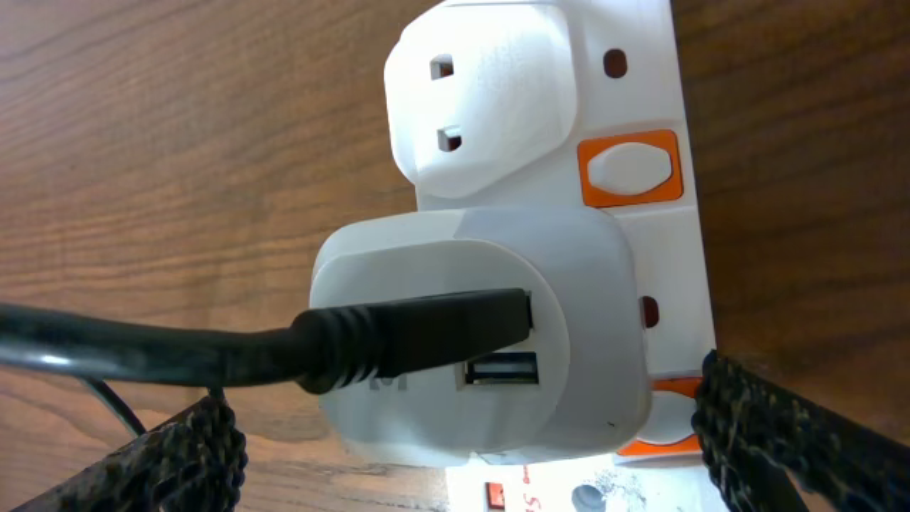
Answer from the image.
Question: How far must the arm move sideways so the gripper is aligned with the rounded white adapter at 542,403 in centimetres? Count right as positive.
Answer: 1.5

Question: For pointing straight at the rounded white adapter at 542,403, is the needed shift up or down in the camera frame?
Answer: up

